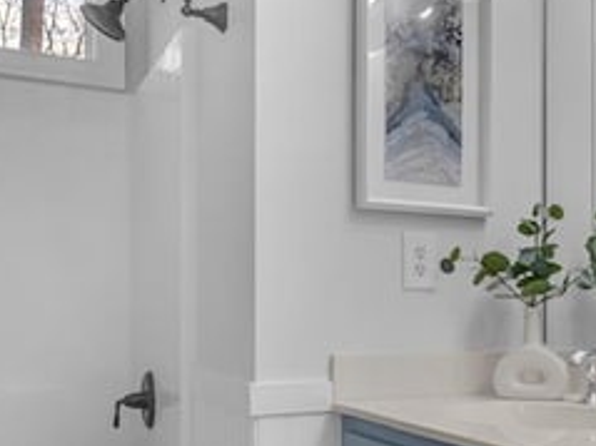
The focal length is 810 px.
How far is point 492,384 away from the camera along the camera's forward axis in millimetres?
1822

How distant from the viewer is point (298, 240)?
1748mm

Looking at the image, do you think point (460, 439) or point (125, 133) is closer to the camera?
point (460, 439)

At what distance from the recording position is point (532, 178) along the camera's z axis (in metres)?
1.97

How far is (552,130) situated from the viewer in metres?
1.97

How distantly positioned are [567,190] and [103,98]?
1.81 meters

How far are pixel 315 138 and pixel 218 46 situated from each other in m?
0.43

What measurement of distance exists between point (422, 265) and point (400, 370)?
25cm

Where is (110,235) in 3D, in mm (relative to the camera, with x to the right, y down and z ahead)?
(-645, 57, 3062)

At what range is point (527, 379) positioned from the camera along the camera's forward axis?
1727 millimetres

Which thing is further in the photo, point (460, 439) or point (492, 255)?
point (492, 255)

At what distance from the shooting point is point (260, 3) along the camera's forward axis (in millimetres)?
1792

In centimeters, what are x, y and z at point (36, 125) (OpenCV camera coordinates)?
(-86, -31, 301)

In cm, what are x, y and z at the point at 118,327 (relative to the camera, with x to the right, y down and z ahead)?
(-62, 39, 303)

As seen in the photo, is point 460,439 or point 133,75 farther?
point 133,75

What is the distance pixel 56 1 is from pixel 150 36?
422mm

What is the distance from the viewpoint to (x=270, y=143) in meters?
1.76

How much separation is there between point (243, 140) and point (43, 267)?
1395 millimetres

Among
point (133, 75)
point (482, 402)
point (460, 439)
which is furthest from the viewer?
point (133, 75)

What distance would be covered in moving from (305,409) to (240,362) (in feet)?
0.62

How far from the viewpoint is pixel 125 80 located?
3.11 meters

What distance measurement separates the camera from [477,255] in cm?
189

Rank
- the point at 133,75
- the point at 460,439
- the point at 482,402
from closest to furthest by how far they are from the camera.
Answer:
the point at 460,439 → the point at 482,402 → the point at 133,75
